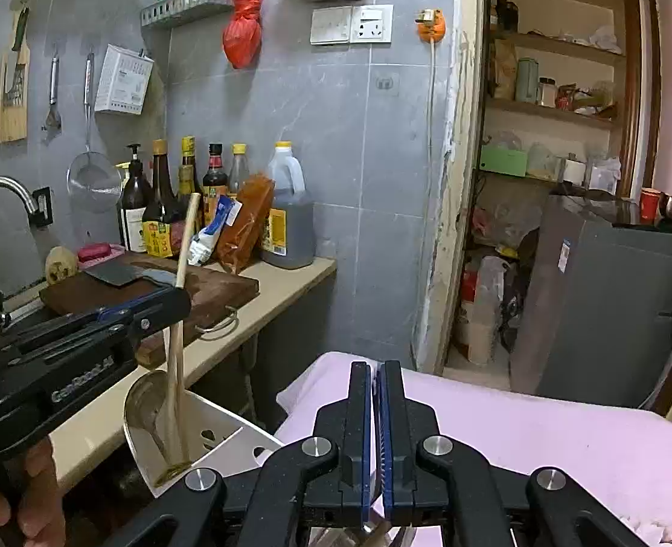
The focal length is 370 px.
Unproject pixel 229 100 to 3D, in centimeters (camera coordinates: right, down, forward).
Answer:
(-25.6, -40.3, 78.2)

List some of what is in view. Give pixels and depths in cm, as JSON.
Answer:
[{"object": "spoon", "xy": [145, 414], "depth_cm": 20.3}, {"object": "pink cloth", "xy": [577, 450], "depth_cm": 30.1}]

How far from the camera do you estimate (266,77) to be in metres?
0.73

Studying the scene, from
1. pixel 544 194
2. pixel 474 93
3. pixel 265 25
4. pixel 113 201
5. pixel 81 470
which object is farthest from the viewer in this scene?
pixel 544 194

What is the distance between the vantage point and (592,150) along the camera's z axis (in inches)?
61.00

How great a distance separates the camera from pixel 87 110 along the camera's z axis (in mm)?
650

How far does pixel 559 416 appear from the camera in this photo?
1.143 feet

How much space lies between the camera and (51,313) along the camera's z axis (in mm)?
530

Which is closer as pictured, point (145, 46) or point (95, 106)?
point (95, 106)

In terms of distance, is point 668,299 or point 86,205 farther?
point 668,299

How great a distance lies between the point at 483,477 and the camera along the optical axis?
0.06 metres

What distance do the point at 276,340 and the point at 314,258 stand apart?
28.5 centimetres

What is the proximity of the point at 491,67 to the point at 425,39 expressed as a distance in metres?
1.29

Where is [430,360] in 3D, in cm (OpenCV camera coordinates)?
(21.3, 19.8, 80.9)

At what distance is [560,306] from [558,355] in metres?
0.16

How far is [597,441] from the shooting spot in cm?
30.5

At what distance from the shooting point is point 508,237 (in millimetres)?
1717

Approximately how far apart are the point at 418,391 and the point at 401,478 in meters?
0.36
